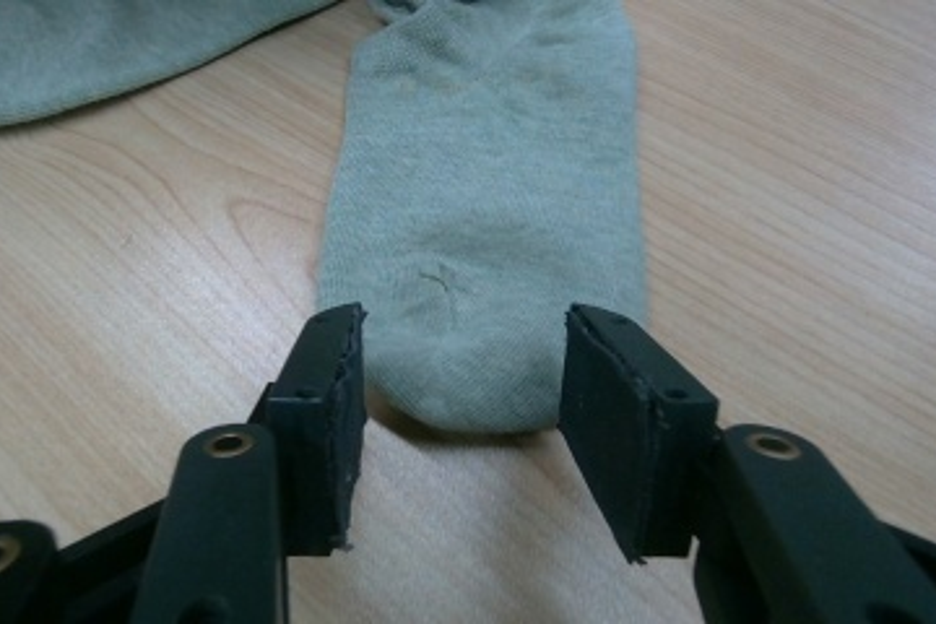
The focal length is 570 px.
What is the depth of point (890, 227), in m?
0.154
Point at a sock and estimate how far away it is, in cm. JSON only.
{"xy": [482, 232], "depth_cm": 14.3}
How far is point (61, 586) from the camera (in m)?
0.055
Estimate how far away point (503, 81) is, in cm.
17.5
